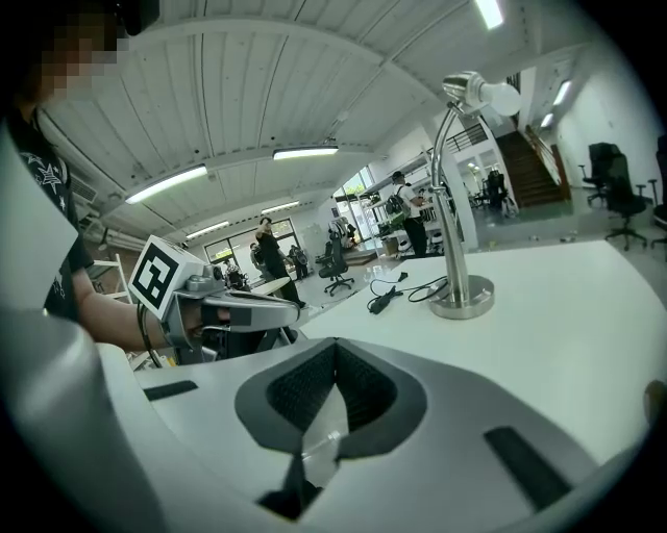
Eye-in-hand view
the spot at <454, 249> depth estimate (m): 0.3
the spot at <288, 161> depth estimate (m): 2.8
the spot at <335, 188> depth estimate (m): 4.5
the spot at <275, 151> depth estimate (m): 2.0
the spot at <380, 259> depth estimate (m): 4.0
